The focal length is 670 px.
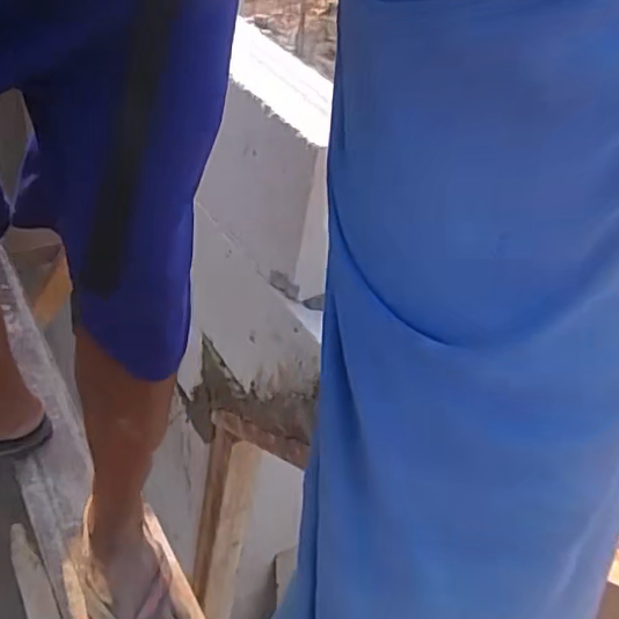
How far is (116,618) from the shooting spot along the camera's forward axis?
0.646 m

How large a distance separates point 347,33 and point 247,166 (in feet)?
1.895

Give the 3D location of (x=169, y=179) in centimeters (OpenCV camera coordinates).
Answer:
(-10.7, -9.5, 47.8)

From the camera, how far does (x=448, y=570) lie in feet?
0.617

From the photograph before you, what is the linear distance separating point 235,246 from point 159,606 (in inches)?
16.42

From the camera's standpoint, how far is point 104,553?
0.675 meters

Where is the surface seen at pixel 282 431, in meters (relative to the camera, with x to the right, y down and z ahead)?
(-0.044, 0.150, 0.828)

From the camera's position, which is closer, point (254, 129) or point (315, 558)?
point (315, 558)

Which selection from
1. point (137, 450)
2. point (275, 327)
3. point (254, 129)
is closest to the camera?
point (137, 450)

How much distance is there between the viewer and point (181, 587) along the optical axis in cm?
71.0

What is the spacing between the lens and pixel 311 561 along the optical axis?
0.217 m

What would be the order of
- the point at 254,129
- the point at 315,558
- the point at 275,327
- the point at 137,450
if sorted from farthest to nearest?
the point at 275,327
the point at 254,129
the point at 137,450
the point at 315,558

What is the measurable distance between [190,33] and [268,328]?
418 mm

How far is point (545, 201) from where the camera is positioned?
0.523 feet

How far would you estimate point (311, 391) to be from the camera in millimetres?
754

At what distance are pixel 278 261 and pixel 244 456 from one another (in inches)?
16.23

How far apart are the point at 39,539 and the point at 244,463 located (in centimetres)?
37.0

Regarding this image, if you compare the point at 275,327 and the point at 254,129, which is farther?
the point at 275,327

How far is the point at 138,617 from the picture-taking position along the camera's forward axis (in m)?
0.661

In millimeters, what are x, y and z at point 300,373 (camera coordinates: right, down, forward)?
(-20, 73, 765)

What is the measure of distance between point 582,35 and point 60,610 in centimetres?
73.9

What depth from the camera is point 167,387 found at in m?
0.597
